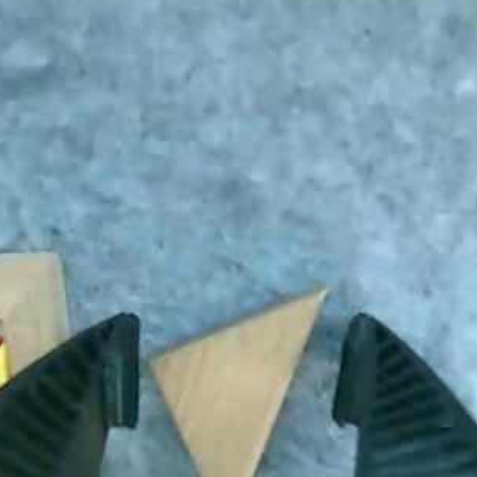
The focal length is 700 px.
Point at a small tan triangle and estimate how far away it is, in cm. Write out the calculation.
Position in the image: (224, 381)
Endpoints: (151, 360), (279, 411)
Size in the image = √((279 - 151)² + (411 - 360)²) = 138 px
Real size ≈ 2.4 cm
Distance = focal length × real size / size in the image = 700 × 2.4 / 138 = 12.2 cm
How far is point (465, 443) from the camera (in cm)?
9.3
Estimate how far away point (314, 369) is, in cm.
12.7
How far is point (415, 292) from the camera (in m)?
0.12
